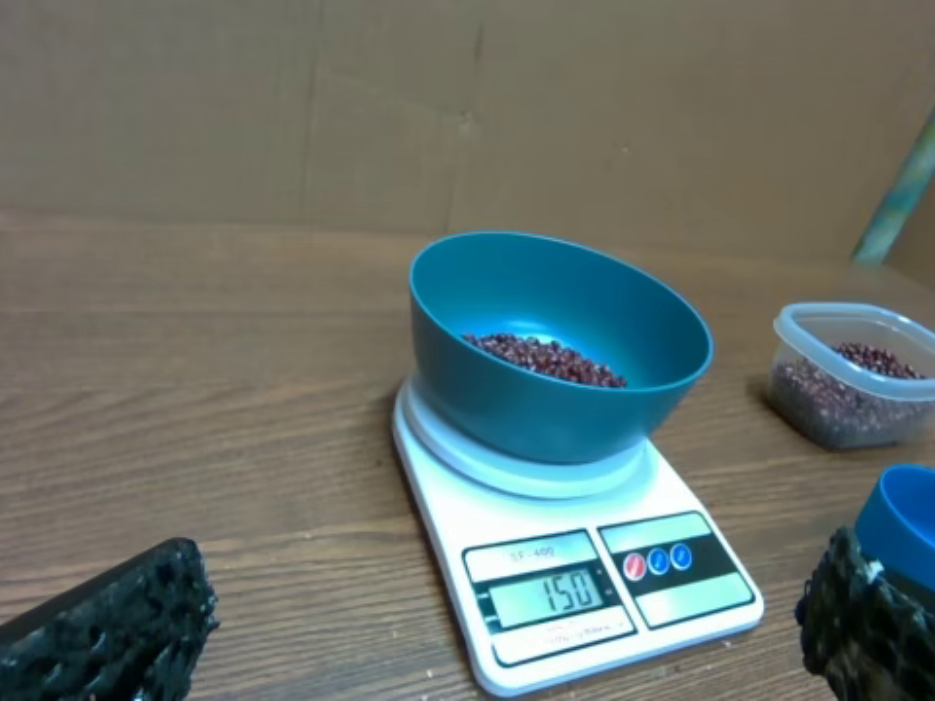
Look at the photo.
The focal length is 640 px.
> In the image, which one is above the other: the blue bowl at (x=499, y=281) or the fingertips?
The blue bowl at (x=499, y=281).
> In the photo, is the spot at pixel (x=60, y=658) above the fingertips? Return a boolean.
False.
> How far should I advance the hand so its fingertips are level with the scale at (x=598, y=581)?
Roughly 14.9cm.
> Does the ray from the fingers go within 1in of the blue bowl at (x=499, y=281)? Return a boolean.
False
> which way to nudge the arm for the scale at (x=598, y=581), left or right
Right.
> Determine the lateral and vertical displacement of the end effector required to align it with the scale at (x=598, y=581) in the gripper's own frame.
Right: 3.7cm and down: 15.5cm.
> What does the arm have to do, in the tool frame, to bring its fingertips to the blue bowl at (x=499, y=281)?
Left: 1.4cm, down: 6.7cm and forward: 31.9cm.
